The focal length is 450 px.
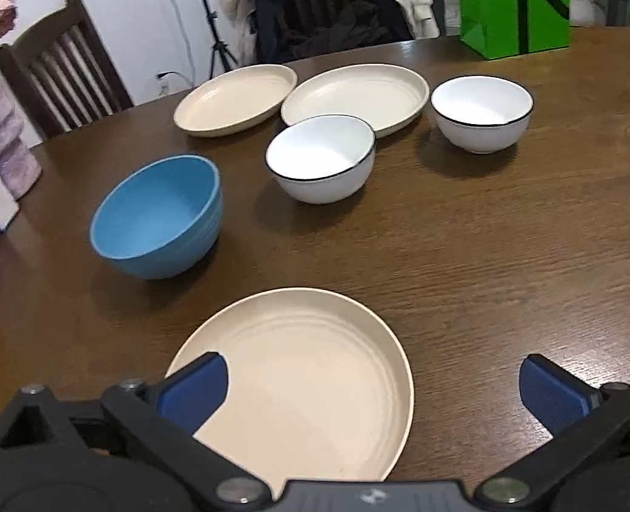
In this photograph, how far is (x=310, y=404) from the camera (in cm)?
34.5

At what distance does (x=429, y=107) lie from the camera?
59.0 cm

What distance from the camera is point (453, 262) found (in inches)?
16.09

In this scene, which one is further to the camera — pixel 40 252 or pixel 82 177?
pixel 82 177

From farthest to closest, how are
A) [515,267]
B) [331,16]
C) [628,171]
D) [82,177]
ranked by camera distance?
[331,16]
[82,177]
[628,171]
[515,267]

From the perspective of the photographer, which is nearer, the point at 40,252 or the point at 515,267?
the point at 515,267

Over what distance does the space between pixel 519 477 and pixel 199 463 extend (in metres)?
0.05

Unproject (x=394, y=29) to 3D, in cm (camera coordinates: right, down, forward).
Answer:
(25.2, -77.6, 139.4)

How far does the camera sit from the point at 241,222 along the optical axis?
20.23 inches

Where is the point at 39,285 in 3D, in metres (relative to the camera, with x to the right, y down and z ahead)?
(-0.378, 0.040, 0.534)

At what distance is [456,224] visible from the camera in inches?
17.27

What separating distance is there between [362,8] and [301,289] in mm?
1293

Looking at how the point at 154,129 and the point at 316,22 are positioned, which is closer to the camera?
the point at 154,129

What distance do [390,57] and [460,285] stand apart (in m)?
0.50

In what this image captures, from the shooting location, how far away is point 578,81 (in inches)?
22.61

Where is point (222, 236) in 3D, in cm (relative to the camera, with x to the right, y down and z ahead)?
(-10.4, -2.1, 50.5)

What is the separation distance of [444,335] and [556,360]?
0.316ft

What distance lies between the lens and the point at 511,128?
0.44 m

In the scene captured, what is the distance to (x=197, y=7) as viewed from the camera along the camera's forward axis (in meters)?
1.67

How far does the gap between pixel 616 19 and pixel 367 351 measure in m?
2.76

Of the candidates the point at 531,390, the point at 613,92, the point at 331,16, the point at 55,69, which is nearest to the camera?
the point at 531,390

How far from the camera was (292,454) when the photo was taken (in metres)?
0.32

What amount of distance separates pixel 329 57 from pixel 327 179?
1.448ft
